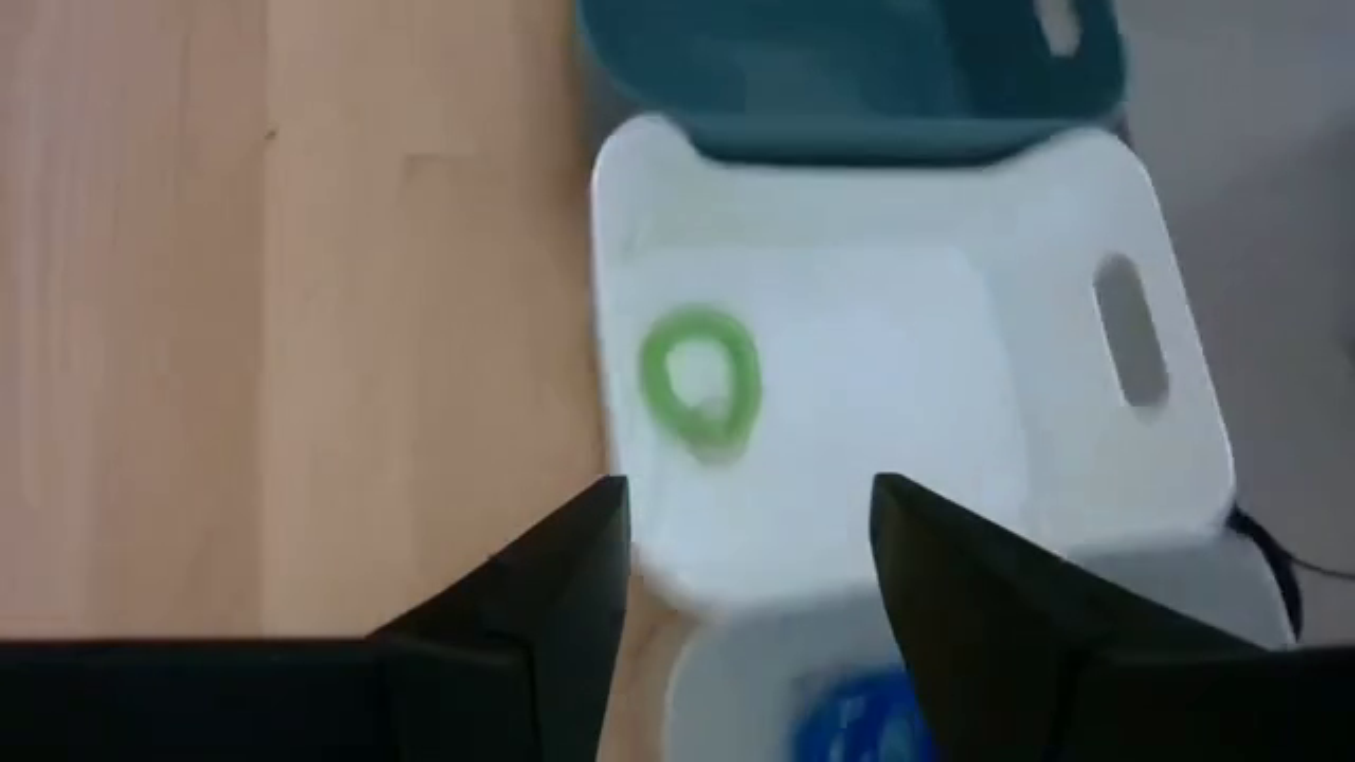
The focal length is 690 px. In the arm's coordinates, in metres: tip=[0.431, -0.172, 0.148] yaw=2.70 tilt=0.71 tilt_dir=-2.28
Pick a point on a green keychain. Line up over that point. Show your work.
Green keychain: pixel (712, 430)
Going straight down, the gripper lands at: (620, 561)
Offset right in the picture ≈ 0.032 m
Offset up in the picture ≈ 0.047 m
Picture right, in the arm's axes = (cos(yaw), sin(yaw)) = (cos(2.70), sin(2.70)) = (-0.904, 0.427)
Picture up, in the arm's axes = (-sin(yaw), cos(yaw)) = (-0.427, -0.904)
Move = offset right · picture right + offset up · picture up = 0.032 · (-0.904, 0.427) + 0.047 · (-0.427, -0.904) = (-0.049, -0.029) m
New position = tip + move = (0.431, -0.172) + (-0.049, -0.029) = (0.382, -0.201) m
Distance to move = √((-0.049)² + (-0.029)²) = 0.057 m
Lined up before the move (within 0.02 m)? 0.057 ≥ 0.02, so no
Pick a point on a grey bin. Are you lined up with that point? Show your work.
Grey bin: pixel (792, 81)
Going straight down, the gripper lands at: (620, 561)
Offset right in the picture ≈ 0.068 m
Offset up in the picture ≈ 0.209 m
Picture right, in the arm's axes = (cos(yaw), sin(yaw)) = (cos(2.70), sin(2.70)) = (-0.904, 0.427)
Picture up, in the arm's axes = (-sin(yaw), cos(yaw)) = (-0.427, -0.904)
Move = offset right · picture right + offset up · picture up = 0.068 · (-0.904, 0.427) + 0.209 · (-0.427, -0.904) = (-0.151, -0.160) m
New position = tip + move = (0.431, -0.172) + (-0.151, -0.160) = (0.280, -0.332) m
Distance to move = √((-0.151)² + (-0.160)²) = 0.220 m
Lined up (within 0.02 m)? 0.220 ≥ 0.02, so no
